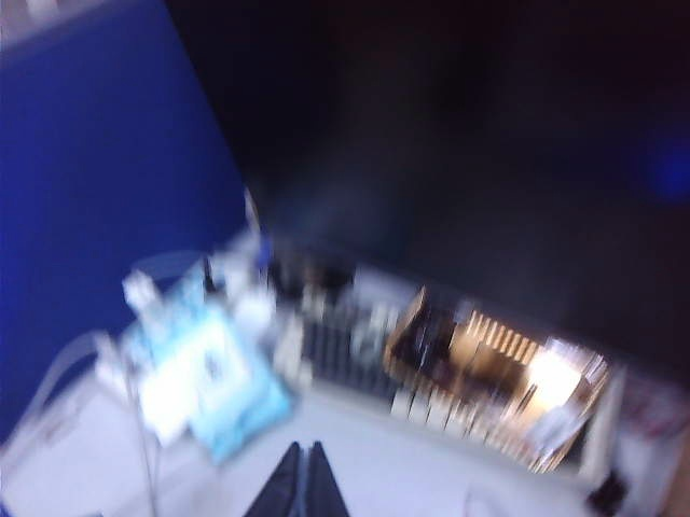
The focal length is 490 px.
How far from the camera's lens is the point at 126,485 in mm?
650

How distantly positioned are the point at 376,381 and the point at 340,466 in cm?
11.6

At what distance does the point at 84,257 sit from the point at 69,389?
0.221 meters

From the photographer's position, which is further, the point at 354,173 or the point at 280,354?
the point at 280,354

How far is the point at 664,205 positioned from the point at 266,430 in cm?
56.4

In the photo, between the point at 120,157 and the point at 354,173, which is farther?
the point at 120,157

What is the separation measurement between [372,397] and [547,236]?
1.111 ft

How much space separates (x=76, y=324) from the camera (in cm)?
75.5

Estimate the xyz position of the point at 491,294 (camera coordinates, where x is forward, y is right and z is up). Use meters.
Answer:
(0.508, 0.145, -0.039)

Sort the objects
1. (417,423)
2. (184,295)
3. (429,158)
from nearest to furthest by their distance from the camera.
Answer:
(429,158) → (417,423) → (184,295)

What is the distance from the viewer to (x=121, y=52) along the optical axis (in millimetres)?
675

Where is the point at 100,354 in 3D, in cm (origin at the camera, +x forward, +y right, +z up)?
(80.0, -40.6, -15.9)

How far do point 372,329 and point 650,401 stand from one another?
0.346 metres

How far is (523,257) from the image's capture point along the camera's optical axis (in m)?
0.436

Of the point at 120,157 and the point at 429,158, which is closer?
the point at 429,158

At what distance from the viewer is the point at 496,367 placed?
0.606m

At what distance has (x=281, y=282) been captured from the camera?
78.0cm

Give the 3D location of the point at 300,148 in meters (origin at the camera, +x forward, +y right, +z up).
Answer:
(0.520, -0.054, 0.116)

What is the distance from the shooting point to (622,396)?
575 mm

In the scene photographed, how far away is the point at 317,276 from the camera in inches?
29.24

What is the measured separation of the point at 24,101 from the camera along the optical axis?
0.594m

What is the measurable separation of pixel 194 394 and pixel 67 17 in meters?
0.513

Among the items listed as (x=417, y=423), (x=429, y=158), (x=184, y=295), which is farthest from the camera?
(x=184, y=295)
